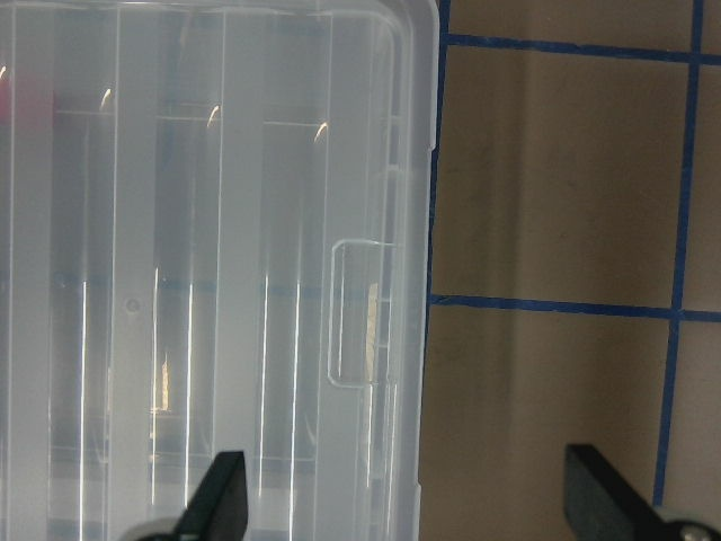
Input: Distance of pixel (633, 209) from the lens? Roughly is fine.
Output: ~48 centimeters.
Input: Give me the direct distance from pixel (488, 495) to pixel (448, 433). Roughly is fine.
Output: ~7 centimeters.
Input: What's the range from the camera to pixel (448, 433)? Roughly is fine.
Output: ~49 centimeters.
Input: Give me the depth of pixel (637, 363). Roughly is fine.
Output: ~49 centimeters.
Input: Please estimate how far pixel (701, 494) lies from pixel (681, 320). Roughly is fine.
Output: ~17 centimeters.
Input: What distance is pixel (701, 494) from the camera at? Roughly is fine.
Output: ~49 centimeters.
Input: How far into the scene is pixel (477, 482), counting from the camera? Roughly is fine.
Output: ~49 centimeters.
